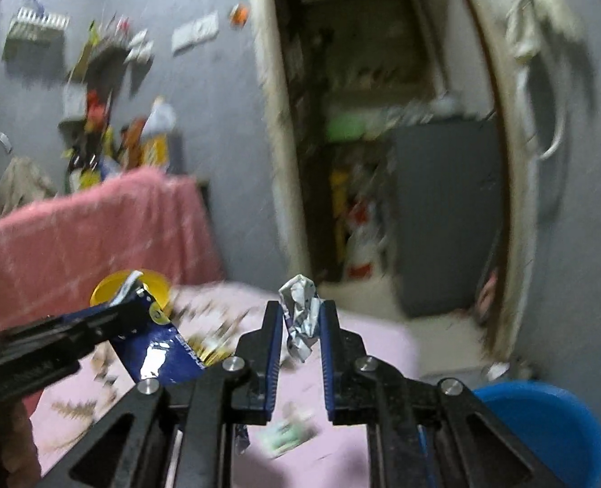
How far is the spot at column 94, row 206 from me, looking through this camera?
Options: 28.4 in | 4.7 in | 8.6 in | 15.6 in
15.6 in
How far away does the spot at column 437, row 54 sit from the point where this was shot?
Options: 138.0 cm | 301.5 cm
138.0 cm
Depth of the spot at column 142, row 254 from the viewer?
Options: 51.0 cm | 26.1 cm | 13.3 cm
51.0 cm
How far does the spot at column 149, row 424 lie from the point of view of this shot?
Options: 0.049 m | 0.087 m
0.049 m
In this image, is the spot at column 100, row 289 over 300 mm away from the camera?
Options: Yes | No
Yes
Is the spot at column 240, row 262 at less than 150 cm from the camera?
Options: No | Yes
Yes
